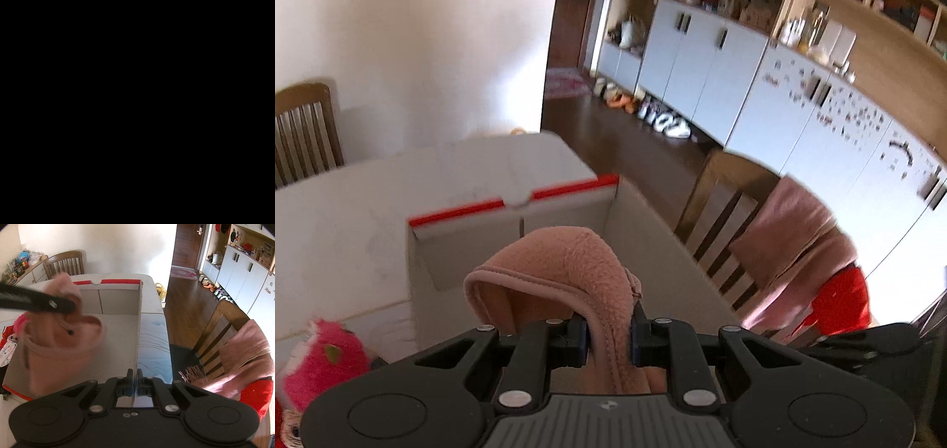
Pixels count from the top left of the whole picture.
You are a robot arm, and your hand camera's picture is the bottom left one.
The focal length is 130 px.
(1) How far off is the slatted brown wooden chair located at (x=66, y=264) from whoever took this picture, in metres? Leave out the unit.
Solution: 0.941
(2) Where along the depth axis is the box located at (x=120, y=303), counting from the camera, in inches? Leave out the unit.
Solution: 12.6
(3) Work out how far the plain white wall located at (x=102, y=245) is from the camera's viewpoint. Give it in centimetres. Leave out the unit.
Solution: 87.6
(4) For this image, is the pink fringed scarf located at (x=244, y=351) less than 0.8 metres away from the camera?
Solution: Yes.
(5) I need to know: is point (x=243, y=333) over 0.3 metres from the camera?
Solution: Yes.
